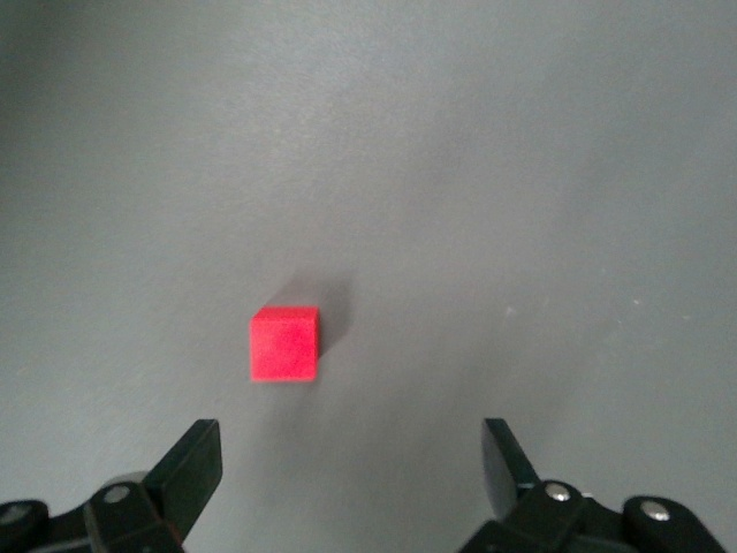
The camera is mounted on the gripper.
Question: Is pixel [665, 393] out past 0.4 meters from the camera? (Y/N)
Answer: N

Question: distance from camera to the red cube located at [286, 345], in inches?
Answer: Close to 9.4 inches.

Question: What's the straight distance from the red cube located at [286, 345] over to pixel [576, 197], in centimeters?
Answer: The distance is about 19.8 centimeters.

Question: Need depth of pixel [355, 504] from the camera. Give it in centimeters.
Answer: Roughly 29.0 centimeters from the viewpoint.

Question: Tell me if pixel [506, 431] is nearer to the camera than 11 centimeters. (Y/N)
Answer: N

